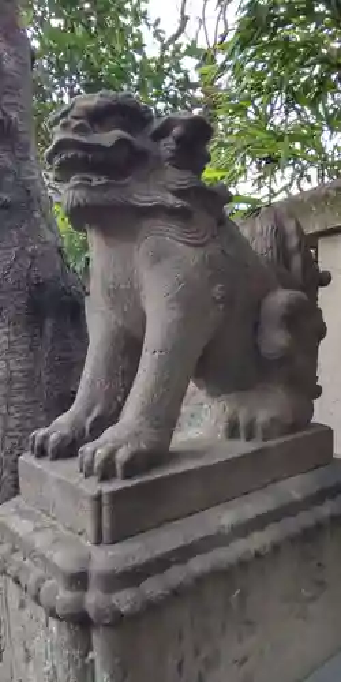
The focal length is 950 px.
Is the spot at pixel (87, 562) further back in the scene than the spot at pixel (108, 337)?
=> no
Distance of the stone lion-dog statue near (175, 293) from the lens, in metres? Just the number.
=> 2.09
What is the depth value of the spot at pixel (283, 479), in metres? Just the number.
=> 2.30
